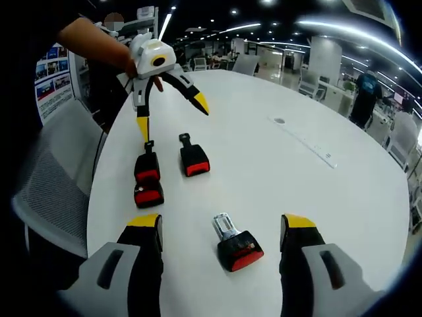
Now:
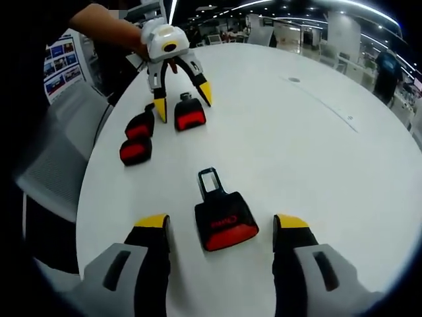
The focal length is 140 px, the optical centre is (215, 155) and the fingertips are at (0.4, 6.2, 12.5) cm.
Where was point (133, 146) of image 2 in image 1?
[149, 191]
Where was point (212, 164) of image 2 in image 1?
[223, 210]
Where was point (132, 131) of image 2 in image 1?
[142, 175]
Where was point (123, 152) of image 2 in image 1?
[138, 196]
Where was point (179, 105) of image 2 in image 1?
[184, 152]
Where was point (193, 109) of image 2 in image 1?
[198, 157]
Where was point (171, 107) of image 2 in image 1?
[173, 149]
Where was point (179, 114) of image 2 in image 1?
[187, 163]
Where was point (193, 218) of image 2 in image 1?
[214, 254]
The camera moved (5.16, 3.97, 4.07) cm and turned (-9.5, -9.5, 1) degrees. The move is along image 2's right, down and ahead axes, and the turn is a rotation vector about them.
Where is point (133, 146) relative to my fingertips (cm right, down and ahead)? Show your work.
Match in image 1: (149, 191)
Lens distortion: too large to triangulate
Depth by eye ≈ 18.3 cm
Right of the camera ≈ -12.3 cm
Down from the camera ≈ -1.4 cm
Offset = (right, down, depth) − fingertips = (-12.3, -1.4, 18.3) − (0.4, 6.2, 12.5) = (-12.7, -7.6, 5.8) cm
Between the fingers? no
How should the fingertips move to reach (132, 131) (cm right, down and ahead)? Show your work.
Match in image 1: (142, 175)
Lens distortion: too large to triangulate
Depth by eye ≈ 21.3 cm
Right of the camera ≈ -14.6 cm
Down from the camera ≈ -4.2 cm
Offset = (right, down, depth) − fingertips = (-14.6, -4.2, 21.3) − (0.4, 6.2, 12.5) = (-15.0, -10.4, 8.8) cm
Between the fingers? no
